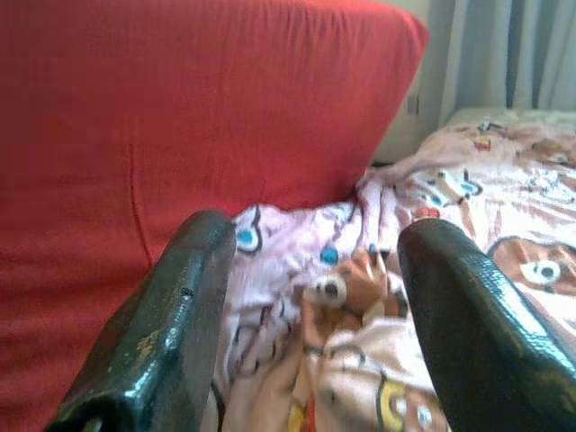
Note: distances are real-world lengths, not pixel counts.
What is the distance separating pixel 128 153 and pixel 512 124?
1.182 meters

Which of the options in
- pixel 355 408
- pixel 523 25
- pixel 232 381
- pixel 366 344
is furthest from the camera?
pixel 523 25

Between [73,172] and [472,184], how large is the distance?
80.9 centimetres

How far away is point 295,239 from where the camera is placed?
56.6cm

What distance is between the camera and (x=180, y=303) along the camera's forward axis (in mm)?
62

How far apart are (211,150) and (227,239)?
357 millimetres

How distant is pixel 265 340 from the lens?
46.0 cm

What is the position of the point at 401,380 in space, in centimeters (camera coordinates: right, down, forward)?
(10.2, 15.1, 33.1)

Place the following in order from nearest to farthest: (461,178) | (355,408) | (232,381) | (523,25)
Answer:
(355,408) < (232,381) < (461,178) < (523,25)

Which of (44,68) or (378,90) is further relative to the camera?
(378,90)

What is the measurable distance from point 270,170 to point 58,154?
320 mm

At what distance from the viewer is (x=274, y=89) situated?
0.451m

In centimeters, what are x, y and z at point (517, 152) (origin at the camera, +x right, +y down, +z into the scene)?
(61.4, -17.1, 97.1)

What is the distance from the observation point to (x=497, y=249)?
0.625 metres

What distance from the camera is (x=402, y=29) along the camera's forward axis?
0.639m

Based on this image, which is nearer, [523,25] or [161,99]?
[161,99]

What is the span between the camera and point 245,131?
46.2cm

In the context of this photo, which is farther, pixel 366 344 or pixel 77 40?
pixel 366 344

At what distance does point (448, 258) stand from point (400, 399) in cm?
29.5

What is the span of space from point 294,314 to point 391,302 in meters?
0.137

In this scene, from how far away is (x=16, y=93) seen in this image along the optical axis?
0.243 meters

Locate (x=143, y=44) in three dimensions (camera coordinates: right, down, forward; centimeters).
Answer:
(-11.9, -13.9, 29.4)

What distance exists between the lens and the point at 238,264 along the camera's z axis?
0.513m
